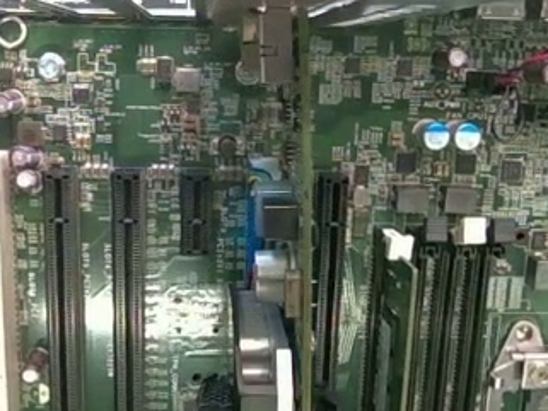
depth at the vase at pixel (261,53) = Not in view.
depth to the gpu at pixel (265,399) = 124 millimetres.
